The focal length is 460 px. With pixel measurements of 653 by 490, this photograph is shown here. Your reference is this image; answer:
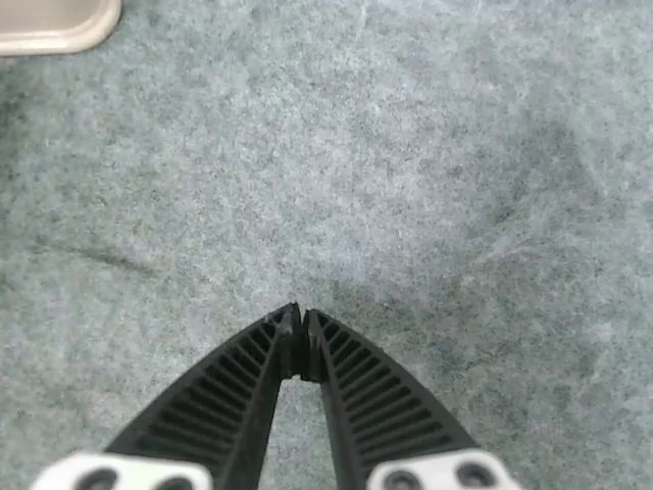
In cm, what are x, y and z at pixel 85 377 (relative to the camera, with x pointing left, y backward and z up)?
(7.9, -14.5, -4.1)

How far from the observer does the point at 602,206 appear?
0.17 meters

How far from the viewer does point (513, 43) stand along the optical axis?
17.5 centimetres

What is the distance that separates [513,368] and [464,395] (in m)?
0.02

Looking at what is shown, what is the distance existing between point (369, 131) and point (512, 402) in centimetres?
10.4

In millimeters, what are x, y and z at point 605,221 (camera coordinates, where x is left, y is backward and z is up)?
(-96, -164, 9)

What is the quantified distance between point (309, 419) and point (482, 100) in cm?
12.7

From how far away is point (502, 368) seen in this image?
153 millimetres

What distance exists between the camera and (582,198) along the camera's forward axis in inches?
6.51

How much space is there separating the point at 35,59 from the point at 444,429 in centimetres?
18.0

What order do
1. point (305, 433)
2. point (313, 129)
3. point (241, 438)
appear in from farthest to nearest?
point (313, 129), point (305, 433), point (241, 438)

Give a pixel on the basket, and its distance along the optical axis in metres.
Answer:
[50,20], 0.158 metres

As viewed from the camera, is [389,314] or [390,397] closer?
[390,397]

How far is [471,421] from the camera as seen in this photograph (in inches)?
5.87

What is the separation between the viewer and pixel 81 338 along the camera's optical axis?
0.481 feet

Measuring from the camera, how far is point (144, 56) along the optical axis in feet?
0.54

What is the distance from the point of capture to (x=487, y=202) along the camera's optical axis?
0.16 m

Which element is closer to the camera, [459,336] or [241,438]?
[241,438]
